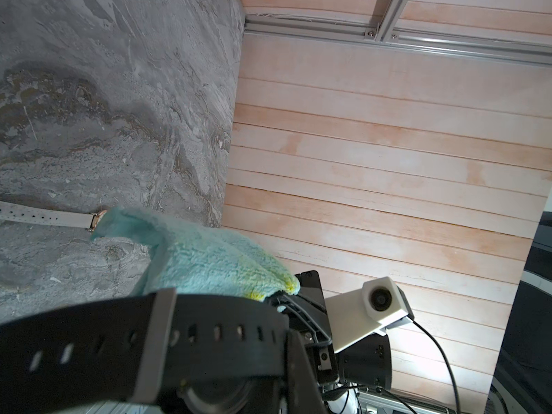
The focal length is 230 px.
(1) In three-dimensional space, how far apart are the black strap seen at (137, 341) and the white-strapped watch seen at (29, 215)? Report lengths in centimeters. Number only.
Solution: 24.7
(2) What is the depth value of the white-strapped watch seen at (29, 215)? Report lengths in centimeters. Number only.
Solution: 21.9
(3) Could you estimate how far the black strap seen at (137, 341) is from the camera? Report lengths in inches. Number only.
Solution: 2.4
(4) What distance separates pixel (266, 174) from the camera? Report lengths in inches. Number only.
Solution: 28.9
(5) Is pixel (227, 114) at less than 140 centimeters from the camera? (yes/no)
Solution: Yes.
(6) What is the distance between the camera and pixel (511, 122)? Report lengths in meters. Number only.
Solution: 0.614
